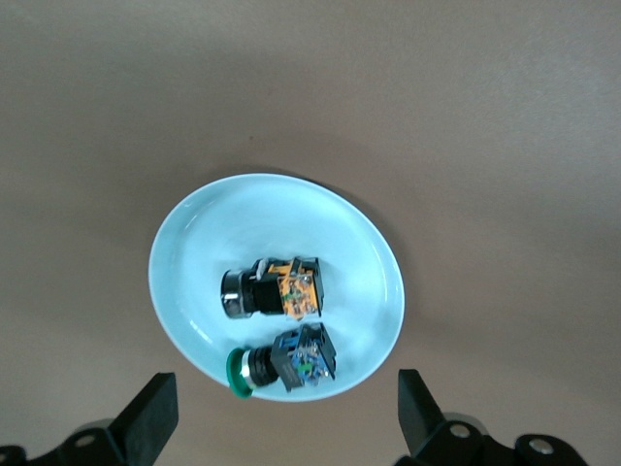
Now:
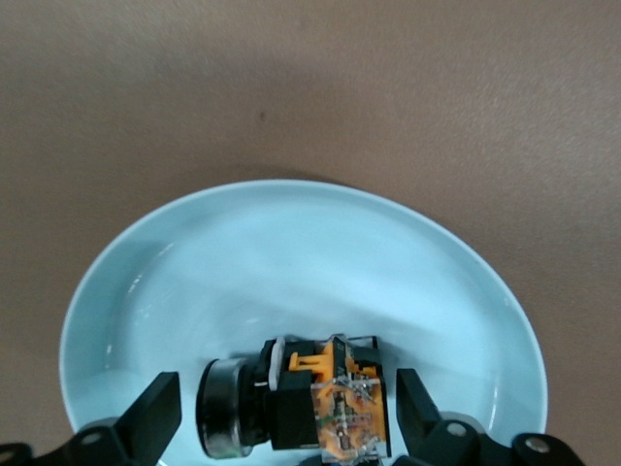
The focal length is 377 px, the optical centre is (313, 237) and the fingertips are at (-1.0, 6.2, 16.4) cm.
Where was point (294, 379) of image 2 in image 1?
[270, 275]
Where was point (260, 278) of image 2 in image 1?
[253, 225]
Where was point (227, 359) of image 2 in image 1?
[235, 269]
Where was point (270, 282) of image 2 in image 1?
[259, 227]
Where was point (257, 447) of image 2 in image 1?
[254, 313]
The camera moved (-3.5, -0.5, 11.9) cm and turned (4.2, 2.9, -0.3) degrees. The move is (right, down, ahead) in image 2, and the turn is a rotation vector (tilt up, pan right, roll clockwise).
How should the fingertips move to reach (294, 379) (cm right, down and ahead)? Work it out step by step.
Match in image 1: (270, 275)
Lens distortion: small
Corrected for the turn = (270, 275) rotated by (-4.2, -2.9, 0.3) degrees = (250, 303)
Disparity in y = 303 − 379 = -76 px
Pixels from centre = 303 − 237 = 66 px
Depth = (focal length × move down − pixels from centre × move ahead) ÷ disparity = (377 × (-0.5) − 66 × 11.9) ÷ (-76) = (-188.5 − 785.4) ÷ (-76) = -973.9 ÷ (-76) = 12.8 cm
Right of the camera = (x − centre x) × depth ÷ focal length = (294 − 313) × 12.8 ÷ 377 = -0.6 cm
Down from the camera = (y − centre y) × depth ÷ focal length = (379 − 237) × 12.8 ÷ 377 = 4.8 cm
From the fingertips = (right, down, depth) − fingertips = (-0.6, 4.8, 12.8) − (-1.0, 6.2, 16.4) = (0.4, -1.4, -3.6) cm
Would the fingertips close on that exact spot? maybe
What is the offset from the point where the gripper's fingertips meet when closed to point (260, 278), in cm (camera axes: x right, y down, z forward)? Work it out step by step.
Match in image 1: (253, 225)
Lens distortion: small
Corrected for the turn = (253, 225) rotated by (-4.2, -2.9, 0.3) degrees = (233, 252)
Disparity in x = 233 − 260 = -27 px
Pixels from centre = 233 − 313 = -80 px
Depth = (focal length × move right − pixels from centre × move ahead) ÷ disparity = (377 × (-3.5) − (-80) × 11.9) ÷ (-27) = (-1319.5 − (-952)) ÷ (-27) = -367.5 ÷ (-27) = 13.6 cm
Right of the camera = (x − centre x) × depth ÷ focal length = (260 − 313) × 13.6 ÷ 377 = -1.9 cm
Down from the camera = (y − centre y) × depth ÷ focal length = (278 − 237) × 13.6 ÷ 377 = 1.5 cm
From the fingertips = (right, down, depth) − fingertips = (-1.9, 1.5, 13.6) − (-1.0, 6.2, 16.4) = (-0.9, -4.7, -2.8) cm
Would the fingertips close on that exact spot? no
